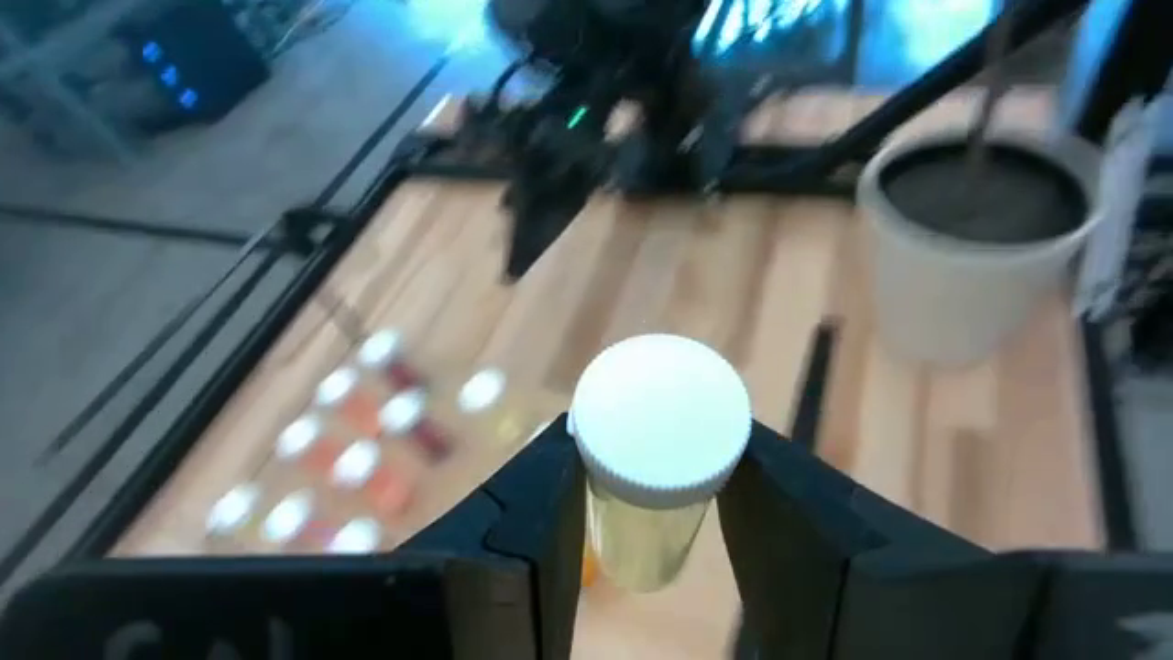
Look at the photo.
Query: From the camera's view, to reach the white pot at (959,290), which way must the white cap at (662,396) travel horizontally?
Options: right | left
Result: right
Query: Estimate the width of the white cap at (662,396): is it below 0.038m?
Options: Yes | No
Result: Yes
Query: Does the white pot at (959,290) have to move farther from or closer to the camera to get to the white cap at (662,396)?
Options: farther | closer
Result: closer
